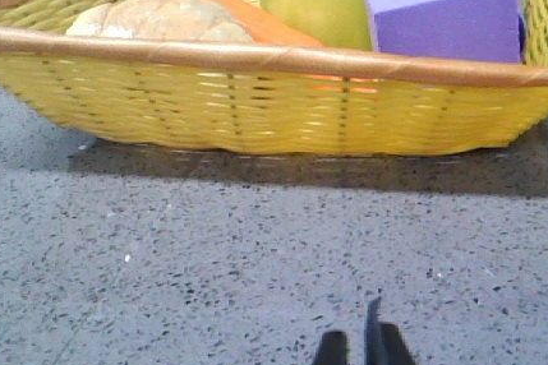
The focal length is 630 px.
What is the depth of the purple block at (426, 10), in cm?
26.5
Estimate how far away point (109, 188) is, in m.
0.281
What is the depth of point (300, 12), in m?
0.345
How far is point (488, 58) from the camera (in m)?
0.273
